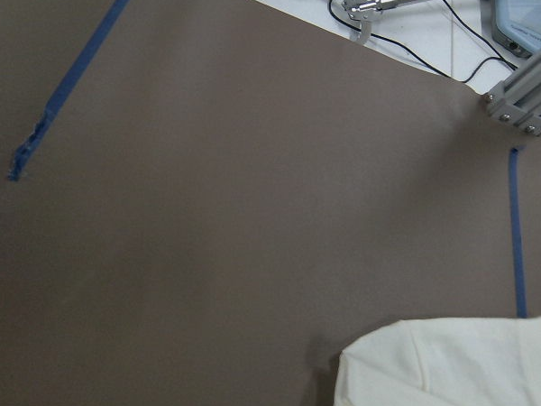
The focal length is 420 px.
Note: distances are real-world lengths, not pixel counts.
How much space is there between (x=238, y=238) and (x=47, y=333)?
0.129m

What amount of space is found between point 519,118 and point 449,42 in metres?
0.288

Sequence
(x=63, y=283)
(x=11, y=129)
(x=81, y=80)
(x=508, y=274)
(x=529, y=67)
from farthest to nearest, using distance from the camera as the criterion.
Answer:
(x=529, y=67)
(x=508, y=274)
(x=81, y=80)
(x=11, y=129)
(x=63, y=283)

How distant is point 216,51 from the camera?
1.205 ft

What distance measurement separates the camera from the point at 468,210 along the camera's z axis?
0.373 meters

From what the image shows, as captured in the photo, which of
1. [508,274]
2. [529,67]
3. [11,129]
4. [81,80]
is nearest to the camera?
[11,129]

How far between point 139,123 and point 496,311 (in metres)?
0.315

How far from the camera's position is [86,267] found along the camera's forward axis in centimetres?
25.9

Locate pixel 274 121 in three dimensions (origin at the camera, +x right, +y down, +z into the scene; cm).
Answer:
(0.3, -6.8, 35.3)

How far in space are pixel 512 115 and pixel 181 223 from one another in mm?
351

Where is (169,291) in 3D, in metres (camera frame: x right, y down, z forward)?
(-0.064, 0.057, 0.267)

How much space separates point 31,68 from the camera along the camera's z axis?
12.11 inches

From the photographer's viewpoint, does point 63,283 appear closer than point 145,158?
Yes

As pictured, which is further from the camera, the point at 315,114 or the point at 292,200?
the point at 315,114

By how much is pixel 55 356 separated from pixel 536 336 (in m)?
0.348

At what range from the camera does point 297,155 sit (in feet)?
1.128

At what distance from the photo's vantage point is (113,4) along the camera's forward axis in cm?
35.6

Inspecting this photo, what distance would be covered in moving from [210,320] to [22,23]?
0.266 meters

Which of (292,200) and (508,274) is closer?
(292,200)

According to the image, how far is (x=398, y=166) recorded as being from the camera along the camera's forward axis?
14.64 inches

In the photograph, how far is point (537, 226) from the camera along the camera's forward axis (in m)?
0.390

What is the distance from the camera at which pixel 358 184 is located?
1.146ft

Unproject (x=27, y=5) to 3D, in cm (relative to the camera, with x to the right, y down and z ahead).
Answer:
(-19.0, -15.4, 33.0)
